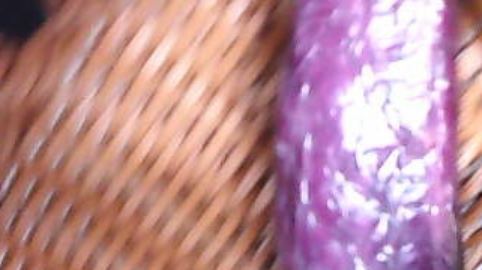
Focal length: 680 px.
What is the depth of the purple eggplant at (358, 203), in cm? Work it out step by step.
True size ≈ 2.7 cm
Endpoints: (277, 207), (455, 200)
Size in the image = sqrt((455 - 277)^2 + (207 - 200)^2) = 178 px
Depth = focal length * true size / size in the image = 680 * 2.7 / 178 = 10.3 cm
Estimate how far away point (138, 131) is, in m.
0.133
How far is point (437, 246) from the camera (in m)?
0.102
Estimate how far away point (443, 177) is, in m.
0.102
